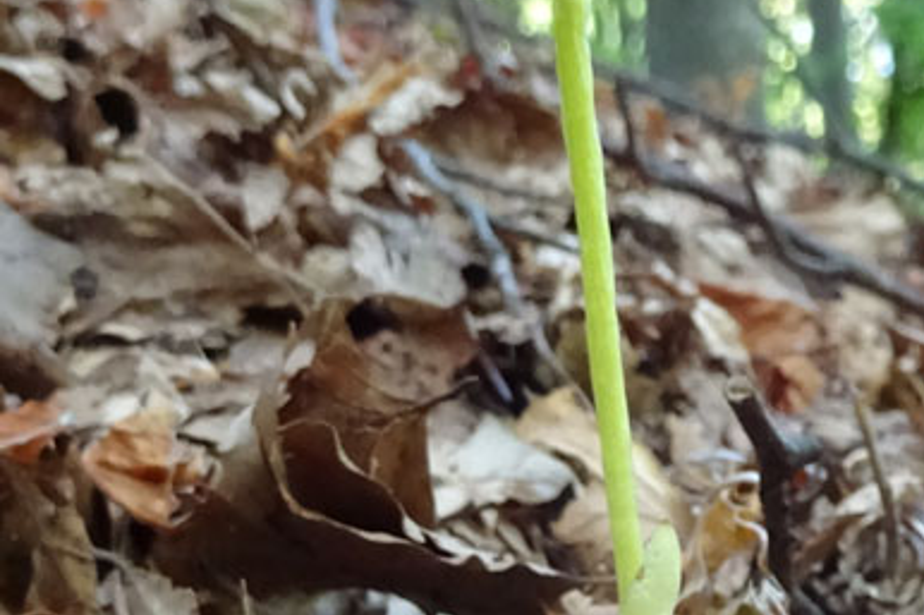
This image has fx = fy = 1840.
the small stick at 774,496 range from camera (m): 0.256
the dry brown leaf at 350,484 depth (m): 0.245
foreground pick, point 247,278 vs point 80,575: point 80,575
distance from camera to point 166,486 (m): 0.259
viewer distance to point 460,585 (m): 0.248
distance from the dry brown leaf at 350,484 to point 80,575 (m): 0.037
